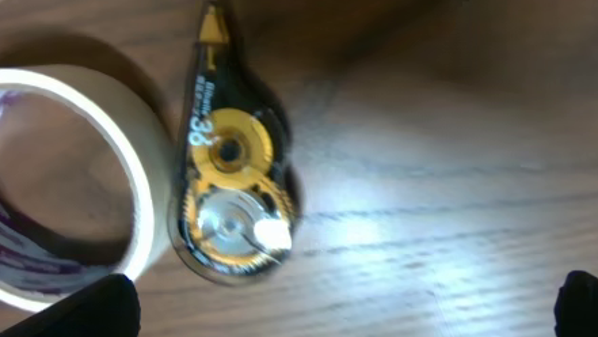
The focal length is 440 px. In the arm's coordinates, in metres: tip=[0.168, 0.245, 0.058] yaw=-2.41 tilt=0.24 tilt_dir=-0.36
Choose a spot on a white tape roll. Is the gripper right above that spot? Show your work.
White tape roll: pixel (23, 275)
Going straight down, the gripper lands at: (366, 200)
Offset right in the picture ≈ -0.131 m
Offset up in the picture ≈ -0.029 m
Picture right, in the arm's axes = (cos(yaw), sin(yaw)) = (cos(-2.41), sin(-2.41)) = (-0.744, -0.668)
Picture up, in the arm's axes = (-sin(yaw), cos(yaw)) = (0.668, -0.744)
Move = offset right × picture right + offset up × picture up = -0.131 × (-0.744, -0.668) + (-0.029) × (0.668, -0.744) = (0.078, 0.109) m
New position = tip + move = (0.168, 0.245) + (0.078, 0.109) = (0.246, 0.354) m
Distance to move = √(0.078² + 0.109²) = 0.134 m
Lined up (within 0.02 m)? 0.134 ≥ 0.02, so no
